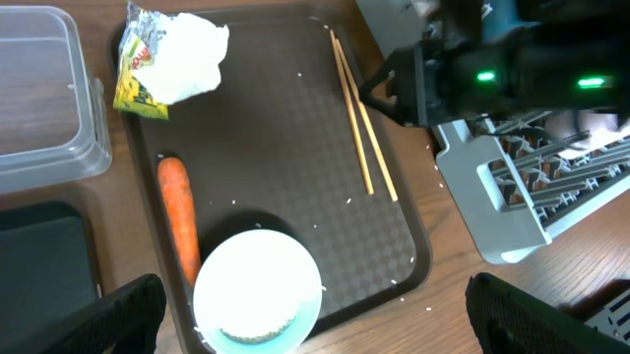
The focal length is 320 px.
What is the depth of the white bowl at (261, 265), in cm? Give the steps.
Actual size ≈ 11.9 cm
Edge pixels: (194, 291), (321, 291)
Size in pixels = 321 - 194 = 127 px
Distance = focal length × actual size / size in pixels = 320 × 11.9 / 127 = 30.0 cm
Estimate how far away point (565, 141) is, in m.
0.46
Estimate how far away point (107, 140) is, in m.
0.33
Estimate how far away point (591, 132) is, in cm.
43.0
